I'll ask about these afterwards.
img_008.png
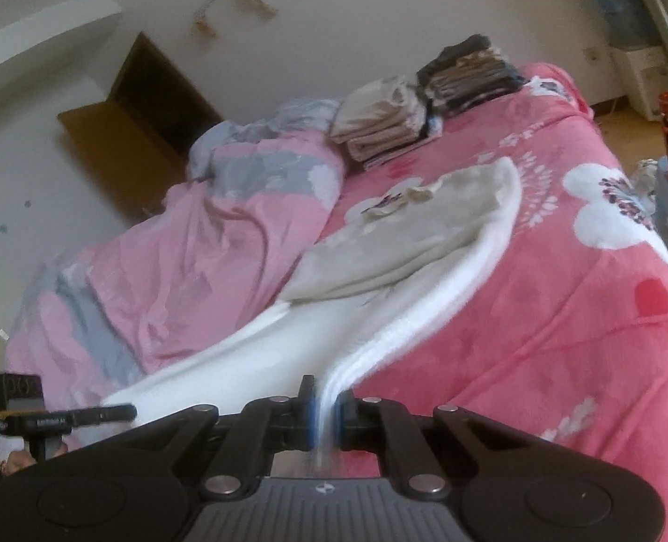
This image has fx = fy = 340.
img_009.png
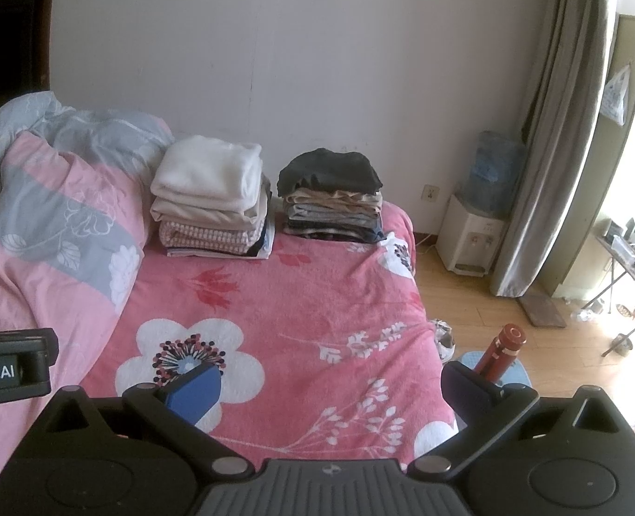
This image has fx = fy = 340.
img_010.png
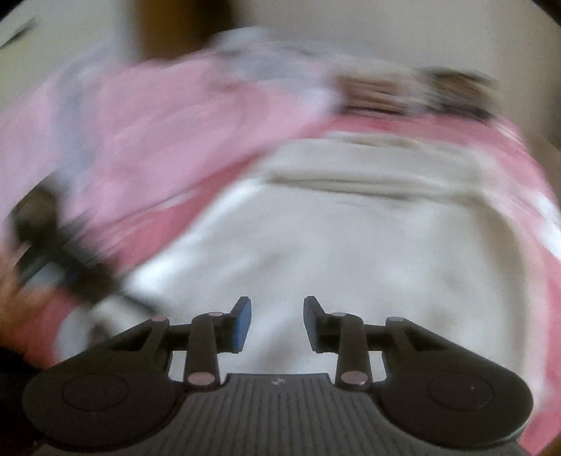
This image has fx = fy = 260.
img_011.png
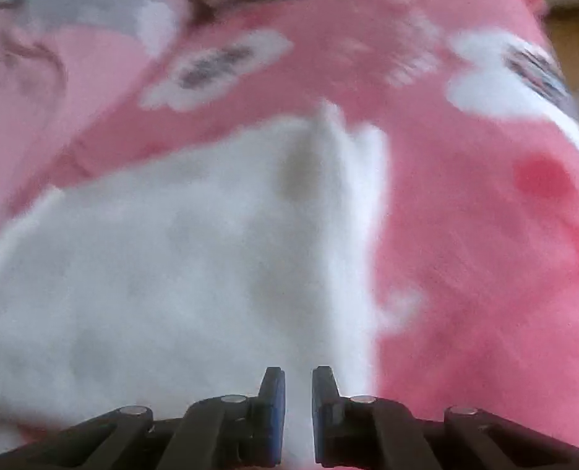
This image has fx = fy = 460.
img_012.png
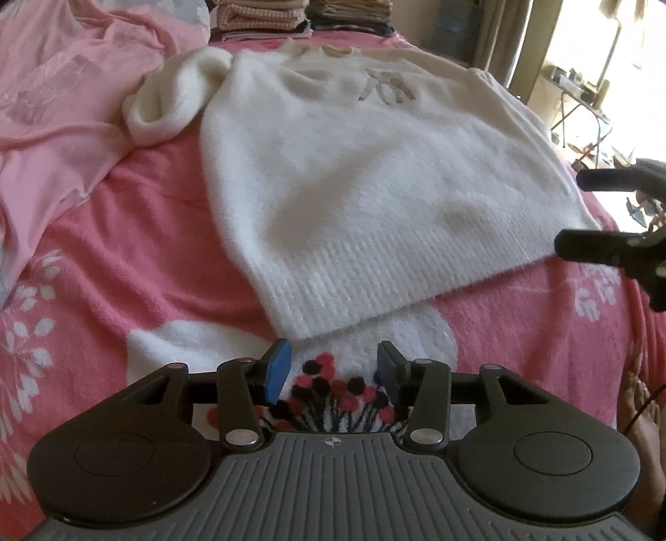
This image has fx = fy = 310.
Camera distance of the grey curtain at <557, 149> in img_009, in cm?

121.3 cm

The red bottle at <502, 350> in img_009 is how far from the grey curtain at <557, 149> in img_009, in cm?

104.6 cm

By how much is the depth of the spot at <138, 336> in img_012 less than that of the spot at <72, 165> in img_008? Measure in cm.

190.6 cm

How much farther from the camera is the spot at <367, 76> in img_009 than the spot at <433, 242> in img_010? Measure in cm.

119.1 cm

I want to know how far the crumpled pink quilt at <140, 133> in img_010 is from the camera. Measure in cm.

50.2 cm

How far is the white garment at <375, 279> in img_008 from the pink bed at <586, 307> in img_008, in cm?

30.8 cm

